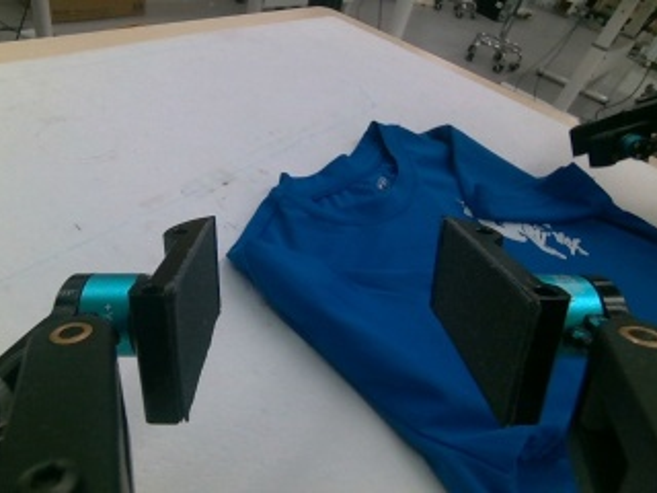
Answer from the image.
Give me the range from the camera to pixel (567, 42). Approximately 354.5cm.
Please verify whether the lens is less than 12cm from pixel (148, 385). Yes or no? Yes.
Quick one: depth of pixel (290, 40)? Approximately 52.1cm.
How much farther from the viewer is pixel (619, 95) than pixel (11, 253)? Approximately 286.6cm.
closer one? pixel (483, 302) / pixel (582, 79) Pixel (483, 302).
